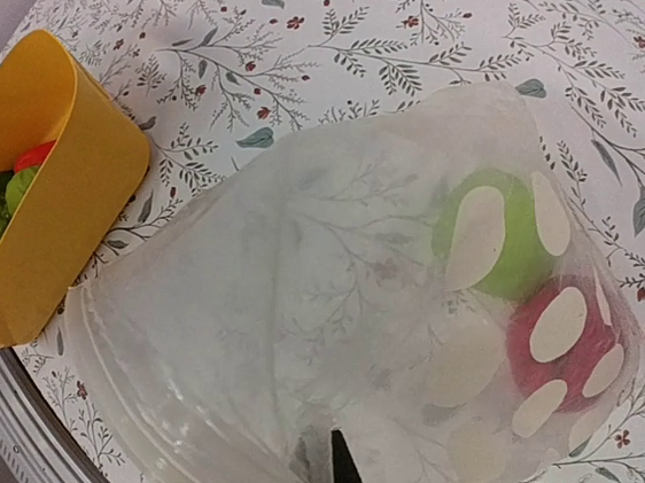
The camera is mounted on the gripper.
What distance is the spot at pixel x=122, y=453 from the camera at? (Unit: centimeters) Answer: 30
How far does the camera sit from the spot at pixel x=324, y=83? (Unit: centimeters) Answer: 31
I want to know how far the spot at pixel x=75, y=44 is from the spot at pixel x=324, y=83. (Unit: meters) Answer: 0.40
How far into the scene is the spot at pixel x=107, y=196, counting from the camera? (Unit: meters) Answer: 0.30
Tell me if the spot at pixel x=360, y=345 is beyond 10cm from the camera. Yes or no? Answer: Yes.
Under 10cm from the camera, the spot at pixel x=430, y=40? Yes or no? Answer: No.
